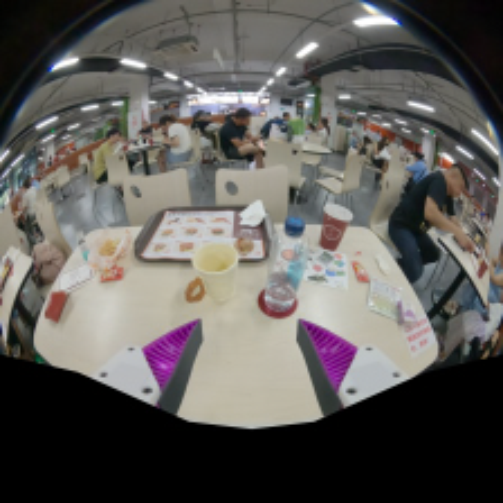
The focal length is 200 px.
Input: To get the cream-coloured cup over to the blue cap at pixel (295,227), would it have to go right or left in the image?
[A] left
[B] right
Output: [B] right
Input: Destination is the blue cap at pixel (295,227). Moving the cream-coloured cup there: closer to the camera or farther from the camera?
[A] farther
[B] closer
Output: [B] closer
Input: With the gripper fingers opening to 100 millimeters, is the cream-coloured cup too wide to fit between them?
[A] Yes
[B] No
Output: [B] No
Input: Please say whether the bottle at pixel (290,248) is too wide for gripper fingers that open to 30 millimeters.
[A] No
[B] Yes
Output: [B] Yes
